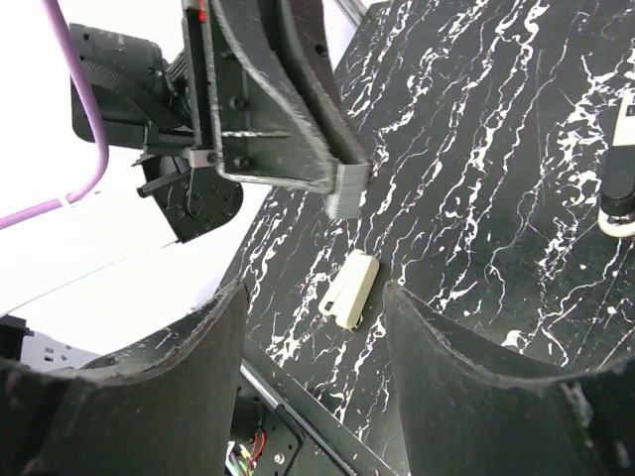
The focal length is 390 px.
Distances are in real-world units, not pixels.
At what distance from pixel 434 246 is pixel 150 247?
344mm

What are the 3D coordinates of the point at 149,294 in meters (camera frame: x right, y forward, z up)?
(-0.337, 0.759, -0.102)

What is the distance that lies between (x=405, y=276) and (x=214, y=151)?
36.0 cm

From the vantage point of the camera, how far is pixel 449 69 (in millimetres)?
603

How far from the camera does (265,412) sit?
568 mm

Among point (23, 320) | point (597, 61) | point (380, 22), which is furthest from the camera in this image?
point (380, 22)

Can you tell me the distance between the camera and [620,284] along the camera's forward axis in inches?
14.32

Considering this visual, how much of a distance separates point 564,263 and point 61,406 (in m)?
0.455

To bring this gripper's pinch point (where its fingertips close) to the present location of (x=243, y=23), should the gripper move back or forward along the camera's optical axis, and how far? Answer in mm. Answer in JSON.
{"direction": "forward", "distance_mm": 28}

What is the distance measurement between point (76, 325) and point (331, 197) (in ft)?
2.345

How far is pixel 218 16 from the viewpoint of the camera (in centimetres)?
17.7

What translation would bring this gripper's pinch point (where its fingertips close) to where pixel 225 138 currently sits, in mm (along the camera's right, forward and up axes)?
(-48, 51, 73)

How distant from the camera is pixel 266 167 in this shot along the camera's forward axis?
0.197 meters

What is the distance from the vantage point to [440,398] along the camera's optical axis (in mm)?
81

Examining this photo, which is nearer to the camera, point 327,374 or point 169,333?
point 169,333

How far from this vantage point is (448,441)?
76mm

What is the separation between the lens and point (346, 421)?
492 millimetres

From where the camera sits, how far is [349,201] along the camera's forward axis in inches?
6.27

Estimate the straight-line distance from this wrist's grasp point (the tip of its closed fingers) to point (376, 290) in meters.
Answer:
0.398

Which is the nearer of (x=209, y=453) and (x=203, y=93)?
(x=209, y=453)

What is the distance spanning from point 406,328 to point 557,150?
0.442 metres

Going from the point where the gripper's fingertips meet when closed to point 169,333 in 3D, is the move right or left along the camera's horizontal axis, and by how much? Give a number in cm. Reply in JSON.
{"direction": "left", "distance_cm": 3.5}

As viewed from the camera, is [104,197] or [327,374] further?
[327,374]

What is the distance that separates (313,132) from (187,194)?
0.169 metres

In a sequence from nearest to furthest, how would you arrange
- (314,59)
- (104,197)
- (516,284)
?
(314,59) < (104,197) < (516,284)

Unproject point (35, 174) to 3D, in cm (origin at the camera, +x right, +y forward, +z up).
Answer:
(-43.7, 58.7, 10.4)

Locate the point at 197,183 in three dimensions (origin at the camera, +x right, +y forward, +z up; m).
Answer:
(-0.092, 0.290, 0.044)
